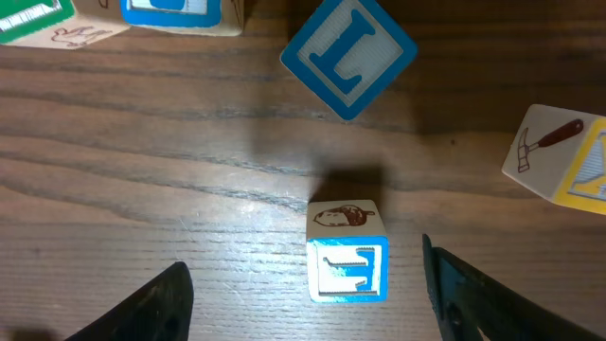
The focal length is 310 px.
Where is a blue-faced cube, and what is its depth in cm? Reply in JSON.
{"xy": [347, 242], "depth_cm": 11.1}
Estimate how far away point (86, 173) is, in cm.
14.0
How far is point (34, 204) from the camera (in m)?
0.147
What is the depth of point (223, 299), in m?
0.160
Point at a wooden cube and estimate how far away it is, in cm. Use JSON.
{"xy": [556, 157], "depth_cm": 10.3}
